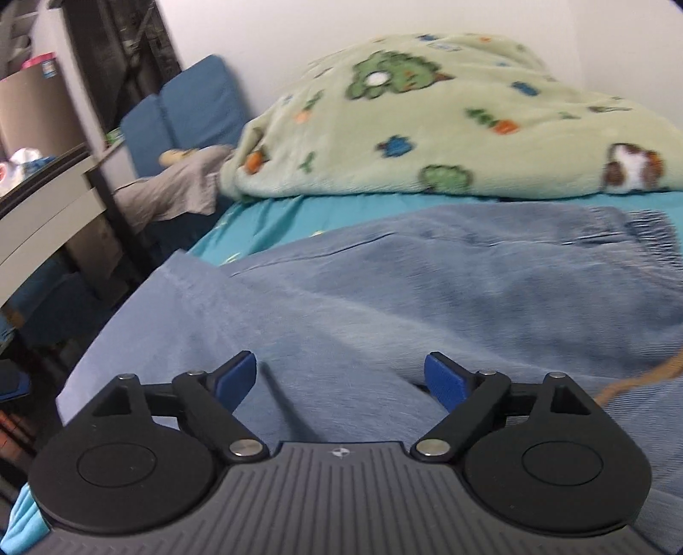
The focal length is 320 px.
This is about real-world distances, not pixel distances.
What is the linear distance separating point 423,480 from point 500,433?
2.2 cm

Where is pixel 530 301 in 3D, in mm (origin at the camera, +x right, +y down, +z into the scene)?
(131, 16, 194)

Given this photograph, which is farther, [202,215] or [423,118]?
[202,215]

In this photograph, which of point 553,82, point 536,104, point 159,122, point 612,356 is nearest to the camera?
point 612,356

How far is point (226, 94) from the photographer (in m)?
0.982

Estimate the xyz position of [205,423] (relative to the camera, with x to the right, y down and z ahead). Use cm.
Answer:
(-3.2, 3.4, 6.4)

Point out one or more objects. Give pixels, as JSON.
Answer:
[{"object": "elastic waistband", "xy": [640, 239]}]

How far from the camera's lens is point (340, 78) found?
0.535 metres

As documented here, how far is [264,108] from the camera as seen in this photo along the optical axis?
3.481 feet

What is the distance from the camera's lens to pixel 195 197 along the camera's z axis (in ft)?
2.604

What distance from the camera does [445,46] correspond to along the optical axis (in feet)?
1.715

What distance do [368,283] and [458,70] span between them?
1.563 ft

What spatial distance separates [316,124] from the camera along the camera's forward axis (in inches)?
20.52

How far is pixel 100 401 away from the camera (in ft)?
0.211

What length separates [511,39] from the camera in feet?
2.126

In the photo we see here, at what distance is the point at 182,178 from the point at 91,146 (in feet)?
4.285

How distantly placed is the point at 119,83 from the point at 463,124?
1.778m

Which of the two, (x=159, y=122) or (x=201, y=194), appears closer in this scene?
(x=201, y=194)
